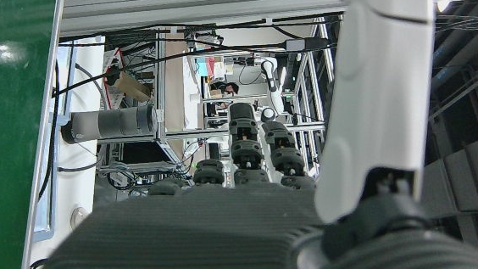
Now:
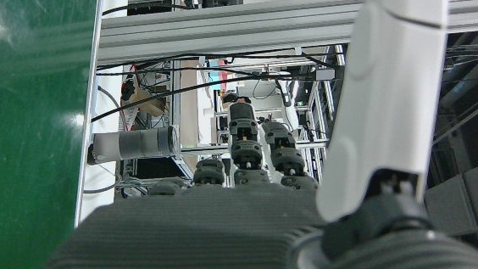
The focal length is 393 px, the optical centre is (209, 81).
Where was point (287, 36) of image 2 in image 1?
[260, 5]
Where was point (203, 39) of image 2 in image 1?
[177, 9]
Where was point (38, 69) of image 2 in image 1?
out of view
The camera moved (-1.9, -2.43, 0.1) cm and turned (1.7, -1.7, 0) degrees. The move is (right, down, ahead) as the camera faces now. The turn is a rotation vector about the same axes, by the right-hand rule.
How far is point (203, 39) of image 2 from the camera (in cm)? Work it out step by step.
Same point in image 1: (177, 9)
Lens distortion: small
Corrected for the turn = (177, 9) rotated by (-1.7, 1.7, 0) degrees = (189, 21)
Shift in y = 21 − 39 = -18 px
Pixels from centre = 21 − 81 = -60 px
Depth = (focal length × move down − pixels from centre × move ahead) / shift = (393 × (-2.43) − (-60) × 0.1) / (-18) = (-954.99 − (-6)) / (-18) = -948.99 / (-18) = 52.7 cm
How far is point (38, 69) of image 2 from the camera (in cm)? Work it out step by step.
Same point in image 1: out of view, so can't triangulate
Estimated depth ≈ 25.8 cm
